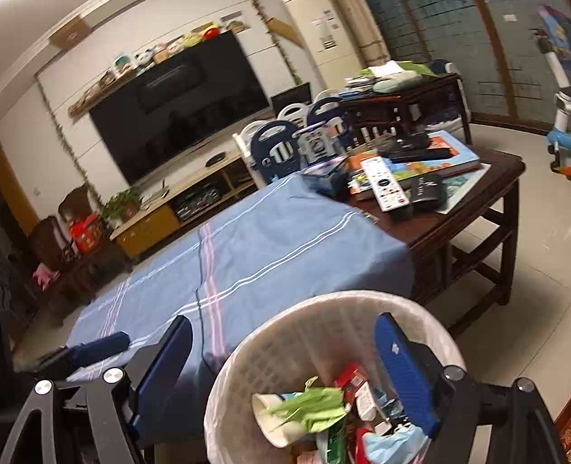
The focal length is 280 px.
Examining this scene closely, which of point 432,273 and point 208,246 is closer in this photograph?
point 432,273

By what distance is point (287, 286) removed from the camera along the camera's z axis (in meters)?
0.427

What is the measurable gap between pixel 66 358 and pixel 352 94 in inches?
63.35

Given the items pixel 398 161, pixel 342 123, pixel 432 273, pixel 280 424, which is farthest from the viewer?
pixel 342 123

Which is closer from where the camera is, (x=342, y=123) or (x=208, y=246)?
(x=208, y=246)

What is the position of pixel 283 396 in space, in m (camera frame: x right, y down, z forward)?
(-0.003, 0.214, 0.320)

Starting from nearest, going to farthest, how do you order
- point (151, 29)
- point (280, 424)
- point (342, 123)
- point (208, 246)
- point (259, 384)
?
point (280, 424) < point (259, 384) < point (208, 246) < point (342, 123) < point (151, 29)

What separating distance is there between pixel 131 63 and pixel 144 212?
5.050 feet

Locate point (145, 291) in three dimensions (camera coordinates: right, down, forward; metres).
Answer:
(-0.373, 0.155, 0.661)

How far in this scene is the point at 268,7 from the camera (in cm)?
231.2

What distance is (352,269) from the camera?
39.5 cm

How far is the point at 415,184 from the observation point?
0.480 m

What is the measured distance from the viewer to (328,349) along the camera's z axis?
1.200ft

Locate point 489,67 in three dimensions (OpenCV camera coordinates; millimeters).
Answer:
(1601, -1328, 1458)

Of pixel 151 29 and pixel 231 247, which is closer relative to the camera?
pixel 231 247

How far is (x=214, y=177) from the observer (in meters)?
2.471

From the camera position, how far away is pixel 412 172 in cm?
52.5

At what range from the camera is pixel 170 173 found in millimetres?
2675

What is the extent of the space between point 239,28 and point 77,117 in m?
1.929

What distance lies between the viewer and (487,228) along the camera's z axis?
34.06 inches

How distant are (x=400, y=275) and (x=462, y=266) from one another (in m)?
0.215

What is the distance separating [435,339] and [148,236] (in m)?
2.576

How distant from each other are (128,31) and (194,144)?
1559mm
